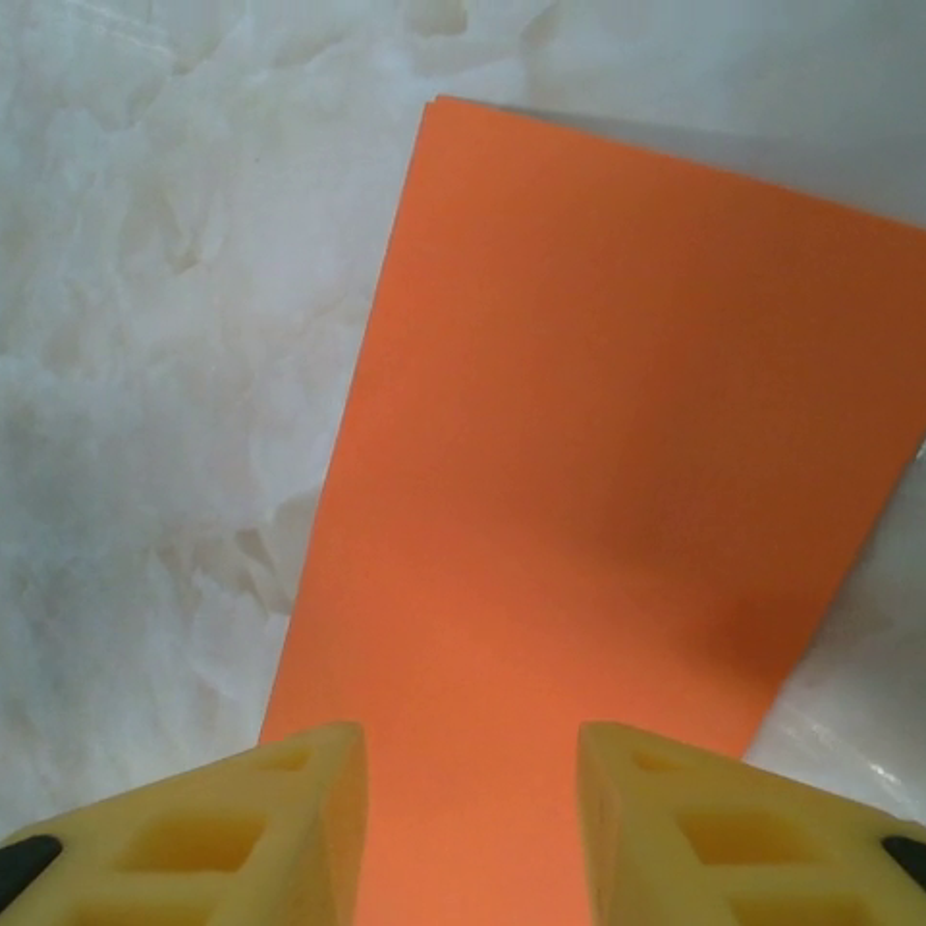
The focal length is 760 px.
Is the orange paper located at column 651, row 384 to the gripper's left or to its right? right
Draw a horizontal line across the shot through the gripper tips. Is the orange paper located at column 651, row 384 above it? yes
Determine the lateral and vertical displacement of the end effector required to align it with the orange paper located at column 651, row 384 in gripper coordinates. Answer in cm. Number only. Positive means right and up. [3, 3]
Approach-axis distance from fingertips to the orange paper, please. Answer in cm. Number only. 4
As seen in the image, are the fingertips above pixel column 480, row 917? yes
